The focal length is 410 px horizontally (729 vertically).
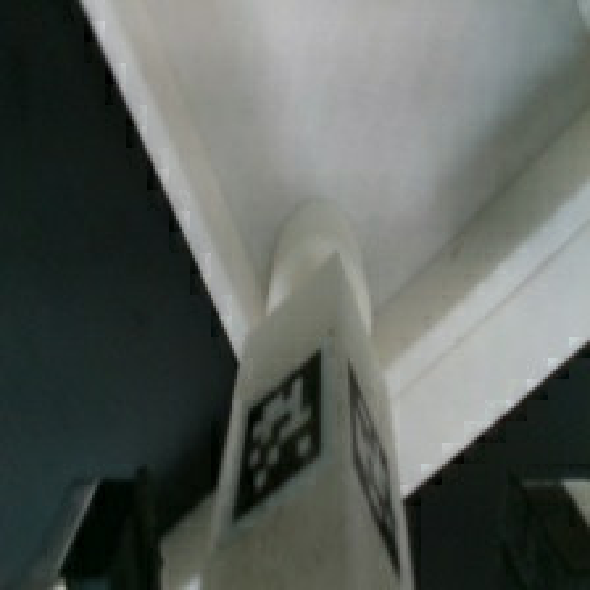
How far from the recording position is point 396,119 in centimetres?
14.2

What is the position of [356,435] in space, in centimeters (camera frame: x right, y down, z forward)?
(1.1, 1.6, 8.1)

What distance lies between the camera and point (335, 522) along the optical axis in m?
0.066

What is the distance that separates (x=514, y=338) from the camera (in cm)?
12.9

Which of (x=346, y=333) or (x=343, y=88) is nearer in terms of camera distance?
(x=346, y=333)

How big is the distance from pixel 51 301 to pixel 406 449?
134mm

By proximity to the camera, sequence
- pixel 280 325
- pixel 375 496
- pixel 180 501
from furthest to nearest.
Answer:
pixel 180 501 > pixel 280 325 > pixel 375 496

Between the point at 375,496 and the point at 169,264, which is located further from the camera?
the point at 169,264

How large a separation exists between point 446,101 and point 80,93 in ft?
0.408

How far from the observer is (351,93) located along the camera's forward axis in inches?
5.52

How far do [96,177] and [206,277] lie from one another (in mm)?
53

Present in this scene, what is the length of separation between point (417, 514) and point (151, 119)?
0.134 meters

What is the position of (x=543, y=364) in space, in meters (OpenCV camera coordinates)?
(0.076, 0.013, 0.130)

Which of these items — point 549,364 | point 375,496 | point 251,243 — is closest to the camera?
point 375,496

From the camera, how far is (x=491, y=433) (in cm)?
16.6

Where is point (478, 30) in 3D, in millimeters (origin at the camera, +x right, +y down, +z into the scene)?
(58, -47, 135)

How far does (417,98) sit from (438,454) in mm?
67

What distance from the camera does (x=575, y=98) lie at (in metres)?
0.139

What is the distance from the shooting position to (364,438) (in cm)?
8.5

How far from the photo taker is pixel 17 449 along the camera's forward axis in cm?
17.3

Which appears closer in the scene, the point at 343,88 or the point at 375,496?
the point at 375,496

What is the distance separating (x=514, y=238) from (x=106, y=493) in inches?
4.59

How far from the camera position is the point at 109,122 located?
0.145 m
